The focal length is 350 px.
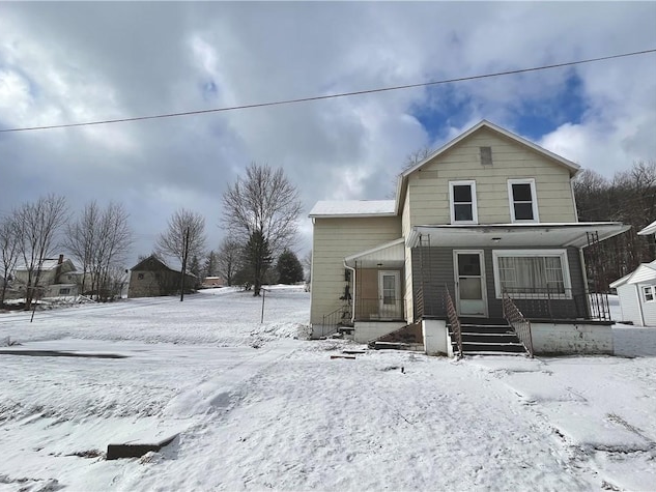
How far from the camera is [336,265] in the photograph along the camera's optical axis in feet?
54.0

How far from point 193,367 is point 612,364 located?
31.6ft

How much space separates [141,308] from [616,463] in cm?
2572

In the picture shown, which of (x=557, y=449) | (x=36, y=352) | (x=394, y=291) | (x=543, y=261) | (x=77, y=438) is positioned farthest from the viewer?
(x=394, y=291)

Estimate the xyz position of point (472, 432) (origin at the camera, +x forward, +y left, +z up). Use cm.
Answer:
(435, -181, -234)

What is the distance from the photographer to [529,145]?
1267 cm

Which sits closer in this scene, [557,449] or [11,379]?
[557,449]

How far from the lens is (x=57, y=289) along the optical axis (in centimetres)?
4412

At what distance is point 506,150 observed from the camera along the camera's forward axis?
13.0 meters

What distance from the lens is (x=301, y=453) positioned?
383 cm

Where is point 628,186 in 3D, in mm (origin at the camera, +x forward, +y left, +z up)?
(32379, -27982, 5486)

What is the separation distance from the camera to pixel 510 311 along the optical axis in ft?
35.4

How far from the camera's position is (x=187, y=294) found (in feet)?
114

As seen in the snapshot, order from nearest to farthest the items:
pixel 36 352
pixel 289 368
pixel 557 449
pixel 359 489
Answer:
pixel 359 489
pixel 557 449
pixel 289 368
pixel 36 352

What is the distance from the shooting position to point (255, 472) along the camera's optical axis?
3.47 metres

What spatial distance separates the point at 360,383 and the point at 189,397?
2925 millimetres

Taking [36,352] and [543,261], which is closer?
[36,352]

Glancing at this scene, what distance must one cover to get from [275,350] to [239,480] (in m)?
7.89

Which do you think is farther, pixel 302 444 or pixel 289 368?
pixel 289 368

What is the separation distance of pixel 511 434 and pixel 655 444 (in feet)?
5.18

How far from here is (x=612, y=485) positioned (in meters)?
3.28

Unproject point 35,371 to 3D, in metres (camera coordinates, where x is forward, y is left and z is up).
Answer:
(7.58, 6.42, -2.76)

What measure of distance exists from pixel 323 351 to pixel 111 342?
863 centimetres
